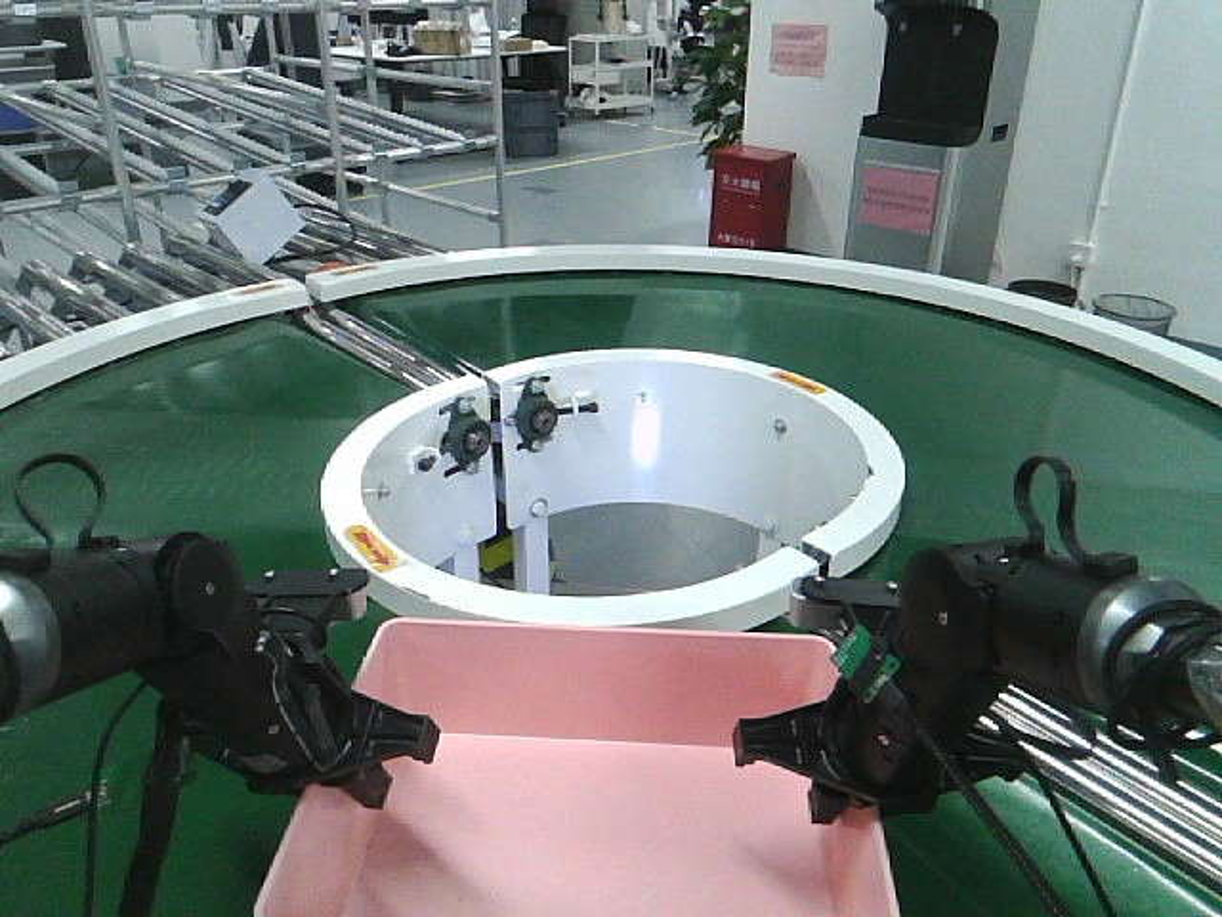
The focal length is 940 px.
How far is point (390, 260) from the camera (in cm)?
169.1
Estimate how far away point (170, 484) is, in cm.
106.7
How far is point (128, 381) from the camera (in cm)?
133.9
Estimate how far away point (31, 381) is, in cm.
123.9
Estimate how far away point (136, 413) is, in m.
1.246
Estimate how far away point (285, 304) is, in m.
1.566
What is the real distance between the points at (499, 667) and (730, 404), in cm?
68.2
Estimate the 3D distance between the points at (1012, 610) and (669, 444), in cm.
96.1
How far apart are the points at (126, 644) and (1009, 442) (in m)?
1.048
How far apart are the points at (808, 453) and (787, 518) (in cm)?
11.3
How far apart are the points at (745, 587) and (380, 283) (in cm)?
106.3
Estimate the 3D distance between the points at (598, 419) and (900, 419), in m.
0.408
